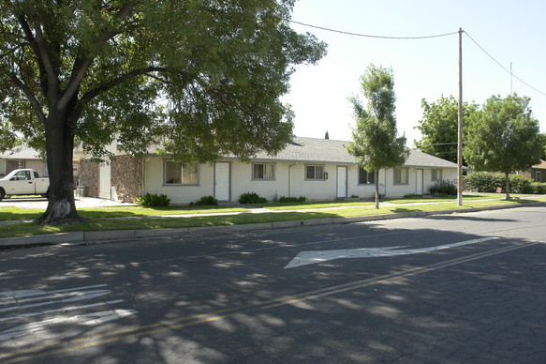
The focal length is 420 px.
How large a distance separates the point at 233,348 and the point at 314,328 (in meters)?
1.00

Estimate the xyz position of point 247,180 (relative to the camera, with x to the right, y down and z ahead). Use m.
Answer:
(-1.44, -0.08, 23.98)

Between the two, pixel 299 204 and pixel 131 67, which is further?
pixel 299 204

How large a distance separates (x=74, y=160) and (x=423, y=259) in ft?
108

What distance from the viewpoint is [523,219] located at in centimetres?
1735

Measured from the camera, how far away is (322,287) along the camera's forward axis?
20.8 feet

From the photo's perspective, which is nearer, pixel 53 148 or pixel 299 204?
pixel 53 148

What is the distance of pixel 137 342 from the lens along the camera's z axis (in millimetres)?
4208

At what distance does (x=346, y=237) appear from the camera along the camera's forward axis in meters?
11.8

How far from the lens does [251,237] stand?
12.0 metres

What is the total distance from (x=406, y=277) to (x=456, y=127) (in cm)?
5553

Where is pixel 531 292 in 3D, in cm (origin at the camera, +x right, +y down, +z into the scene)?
(380, 162, 616)

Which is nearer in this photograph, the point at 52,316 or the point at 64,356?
the point at 64,356

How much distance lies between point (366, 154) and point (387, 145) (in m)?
1.07

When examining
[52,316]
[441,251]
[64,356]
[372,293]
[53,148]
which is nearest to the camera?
[64,356]

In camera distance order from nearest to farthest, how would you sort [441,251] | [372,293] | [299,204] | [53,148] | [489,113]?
[372,293]
[441,251]
[53,148]
[299,204]
[489,113]

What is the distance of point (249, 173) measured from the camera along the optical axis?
24.1 metres

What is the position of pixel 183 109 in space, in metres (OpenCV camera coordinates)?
(-3.04, -2.45, 14.24)

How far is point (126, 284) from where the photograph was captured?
21.3 feet

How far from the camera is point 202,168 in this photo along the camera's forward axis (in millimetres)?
22441

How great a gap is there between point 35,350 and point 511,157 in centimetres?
3038

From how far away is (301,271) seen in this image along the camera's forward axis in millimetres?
7409

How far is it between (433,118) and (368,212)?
47810mm
